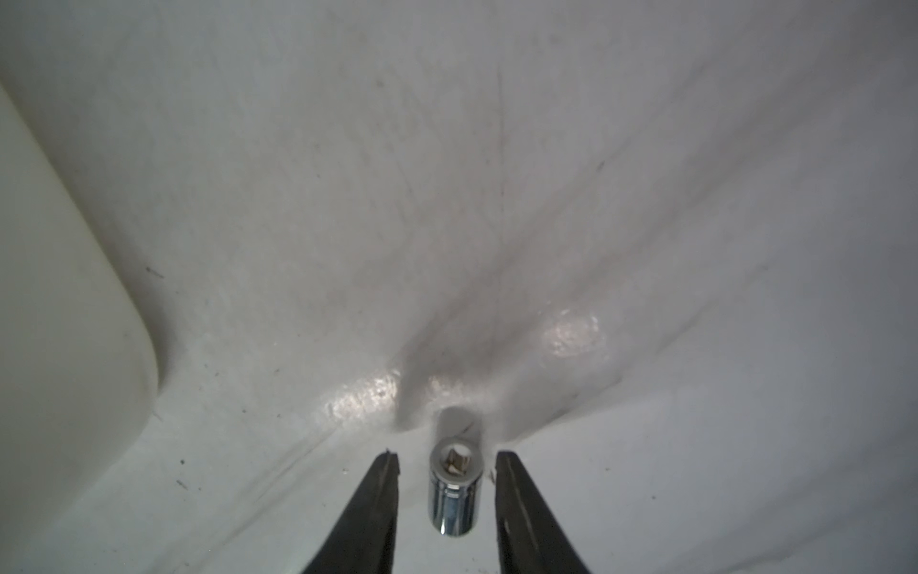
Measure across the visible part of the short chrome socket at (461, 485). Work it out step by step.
Actual size ≈ 1.5 cm
Endpoints: (429, 485), (481, 486)
Size in pixels = √((481 - 429)² + (486 - 485)²) = 52 px
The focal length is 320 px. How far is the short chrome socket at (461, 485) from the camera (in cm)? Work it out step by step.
Depth = focal length · actual size / size in pixels = 320 · 1.5 / 52 = 9.2 cm
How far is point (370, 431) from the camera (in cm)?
10.5
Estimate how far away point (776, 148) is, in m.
0.07
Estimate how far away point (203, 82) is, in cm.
7.2
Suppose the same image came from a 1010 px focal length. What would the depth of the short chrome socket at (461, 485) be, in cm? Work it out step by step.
Depth = focal length · actual size / size in pixels = 1010 · 1.5 / 52 = 29.1 cm
